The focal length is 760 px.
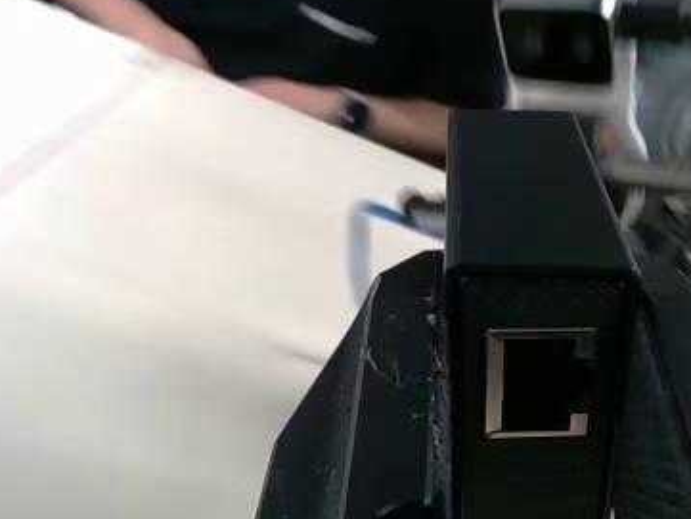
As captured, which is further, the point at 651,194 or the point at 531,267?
the point at 651,194

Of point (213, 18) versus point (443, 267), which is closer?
point (443, 267)

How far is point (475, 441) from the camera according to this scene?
81mm

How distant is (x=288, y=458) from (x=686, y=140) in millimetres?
281

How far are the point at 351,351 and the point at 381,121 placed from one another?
35.57 inches

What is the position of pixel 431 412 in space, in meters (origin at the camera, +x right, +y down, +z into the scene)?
(0.007, 0.013, 0.063)

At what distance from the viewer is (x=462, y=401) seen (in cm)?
8.0

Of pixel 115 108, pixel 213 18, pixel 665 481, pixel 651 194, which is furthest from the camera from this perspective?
pixel 213 18

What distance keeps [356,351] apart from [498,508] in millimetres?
28

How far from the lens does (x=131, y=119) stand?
0.546 metres

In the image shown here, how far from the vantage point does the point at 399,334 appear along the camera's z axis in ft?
0.233

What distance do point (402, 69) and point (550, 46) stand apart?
0.723 metres

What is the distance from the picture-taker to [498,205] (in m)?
0.087

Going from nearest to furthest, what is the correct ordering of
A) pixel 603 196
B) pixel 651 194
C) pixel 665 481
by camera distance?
pixel 665 481
pixel 603 196
pixel 651 194

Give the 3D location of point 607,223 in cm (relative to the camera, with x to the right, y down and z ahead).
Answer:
(2.9, -0.4, 8.2)

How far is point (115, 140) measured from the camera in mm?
510

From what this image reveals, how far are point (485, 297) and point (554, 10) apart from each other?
7.39 inches

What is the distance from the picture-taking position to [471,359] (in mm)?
78

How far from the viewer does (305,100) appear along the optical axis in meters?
0.939

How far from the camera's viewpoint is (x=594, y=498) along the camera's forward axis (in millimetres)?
82

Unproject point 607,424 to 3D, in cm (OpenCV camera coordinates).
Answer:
(2.8, 1.8, 7.8)
